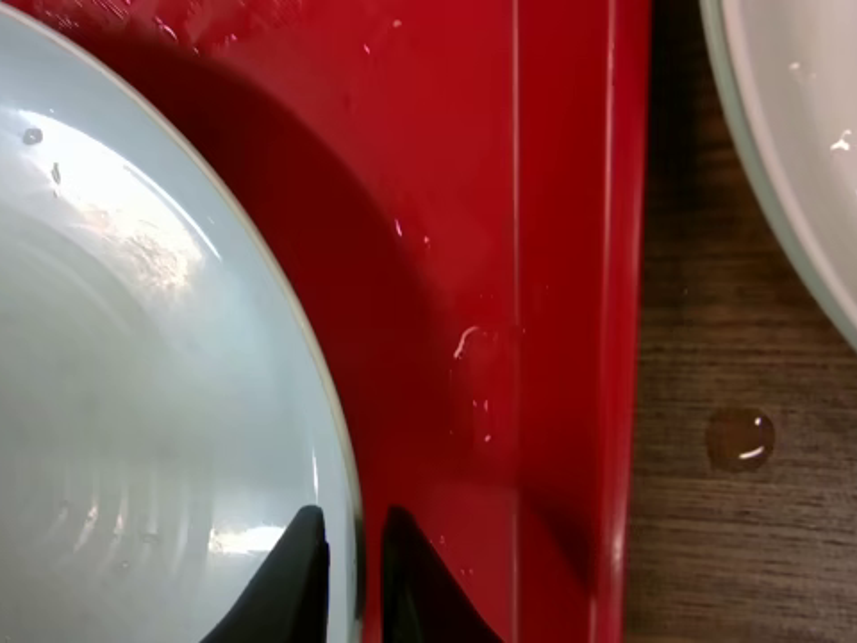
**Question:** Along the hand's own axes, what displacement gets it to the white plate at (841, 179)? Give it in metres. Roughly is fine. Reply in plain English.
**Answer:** In gripper coordinates, the offset from the fingertips to the white plate at (841, 179) is 0.07 metres right, 0.06 metres up and 0.01 metres forward.

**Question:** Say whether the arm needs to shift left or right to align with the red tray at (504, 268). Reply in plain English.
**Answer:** To reach the red tray at (504, 268), the hand has to go right.

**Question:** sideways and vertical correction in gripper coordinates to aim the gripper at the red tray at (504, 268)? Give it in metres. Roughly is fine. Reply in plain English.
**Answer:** In the end effector's frame, pointing the fingers straight at the red tray at (504, 268) calls for a shift of 0.03 metres right and 0.04 metres up.

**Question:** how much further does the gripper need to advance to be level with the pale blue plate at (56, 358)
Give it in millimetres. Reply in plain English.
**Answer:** The fingertips would come level with the pale blue plate at (56, 358) after a forward move of 29 millimetres.

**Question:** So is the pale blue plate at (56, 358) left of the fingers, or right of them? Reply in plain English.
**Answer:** In the photo, the pale blue plate at (56, 358) is found to the left of the gripper.

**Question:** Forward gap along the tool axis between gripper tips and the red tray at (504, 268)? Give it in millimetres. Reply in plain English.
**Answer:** The axial distance from the jaws to the red tray at (504, 268) is 20 millimetres.

